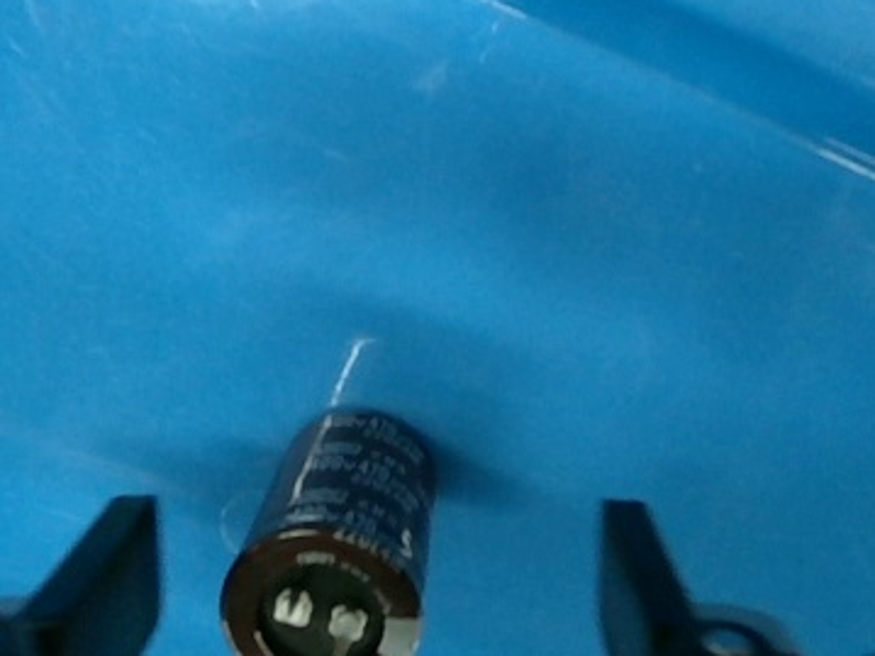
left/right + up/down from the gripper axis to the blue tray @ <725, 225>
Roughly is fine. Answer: Shift it 0.06 meters right and 0.06 meters up.
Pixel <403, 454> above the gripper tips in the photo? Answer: Yes.
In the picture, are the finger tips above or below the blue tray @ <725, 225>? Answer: The finger tips appear below the blue tray @ <725, 225> in the picture.
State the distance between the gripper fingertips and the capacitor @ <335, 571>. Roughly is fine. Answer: 0.03 meters from the fingertips.
